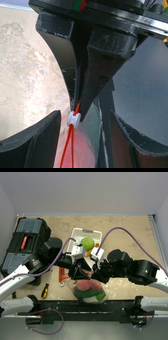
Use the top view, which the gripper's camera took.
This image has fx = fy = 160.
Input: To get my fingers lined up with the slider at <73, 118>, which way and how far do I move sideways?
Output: 0.5 inches to the left
